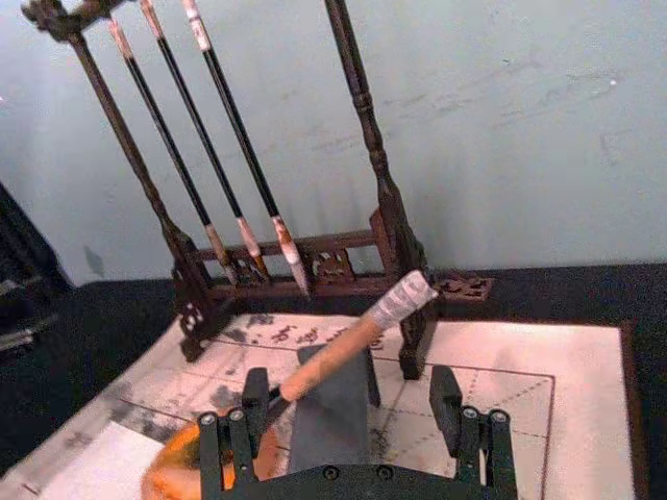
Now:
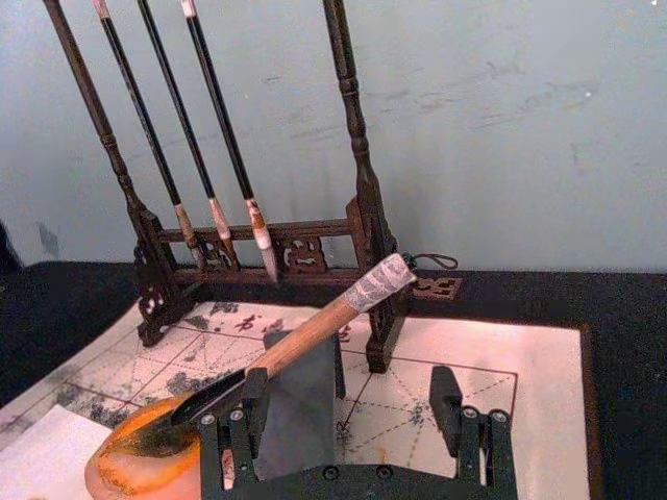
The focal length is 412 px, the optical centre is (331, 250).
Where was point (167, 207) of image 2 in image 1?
[198, 228]
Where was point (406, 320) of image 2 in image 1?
[438, 324]
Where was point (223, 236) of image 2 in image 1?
[253, 253]
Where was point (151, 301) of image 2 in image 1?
[191, 318]
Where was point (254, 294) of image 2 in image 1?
[287, 305]
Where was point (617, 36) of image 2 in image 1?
[640, 20]
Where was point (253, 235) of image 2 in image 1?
[282, 251]
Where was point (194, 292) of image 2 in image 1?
[230, 306]
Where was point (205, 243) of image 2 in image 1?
[237, 260]
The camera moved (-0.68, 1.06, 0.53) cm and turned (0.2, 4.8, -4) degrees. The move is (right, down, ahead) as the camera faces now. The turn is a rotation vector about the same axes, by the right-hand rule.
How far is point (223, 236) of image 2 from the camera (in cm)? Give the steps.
In image 1: (253, 253)
Lens distortion: small
Without the rotation = (253, 253) rotated by (-0.2, -4.8, 4) degrees = (217, 248)
Shift in y = 248 - 236 = 12 px
Pixels from centre = 248 - 250 = -2 px
Depth = (focal length * move down - pixels from centre * move ahead) / shift = (412 * 1.06 - (-2) * 0.53) / 12 = (436.72 - (-1.06)) / 12 = 437.78 / 12 = 36.5 cm
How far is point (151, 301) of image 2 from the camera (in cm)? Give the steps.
In image 1: (191, 318)
Lens distortion: small
Without the rotation = (191, 318) rotated by (-0.2, -4.8, 4) degrees = (147, 310)
Shift in y = 310 - 301 = 9 px, too small to triangulate
Estimated depth ~ 42.9 cm
